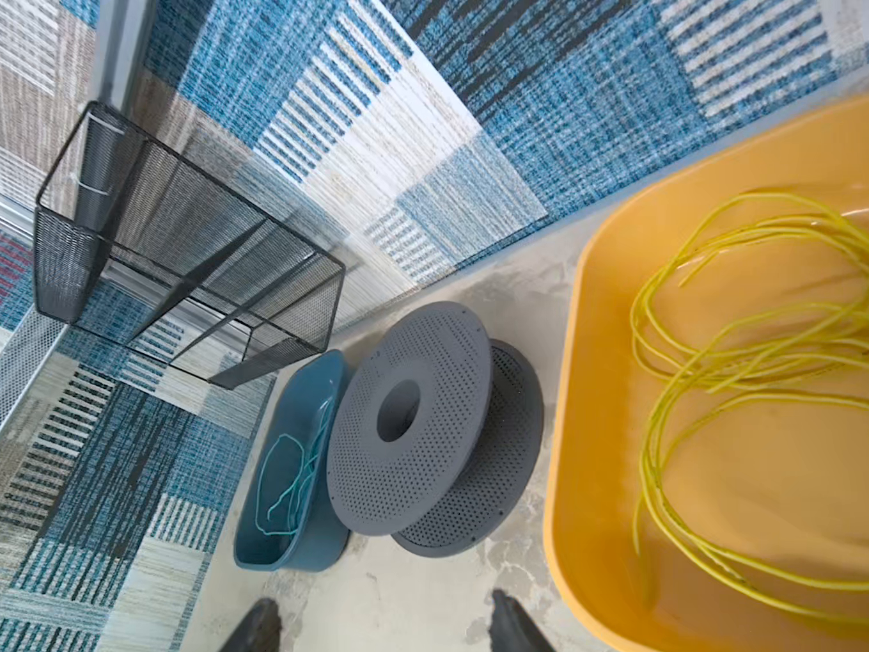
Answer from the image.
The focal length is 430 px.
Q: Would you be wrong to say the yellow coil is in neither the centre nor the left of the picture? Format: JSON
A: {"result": "no"}
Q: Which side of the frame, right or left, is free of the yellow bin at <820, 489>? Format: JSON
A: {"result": "left"}
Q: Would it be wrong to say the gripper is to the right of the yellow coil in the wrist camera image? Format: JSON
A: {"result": "yes"}
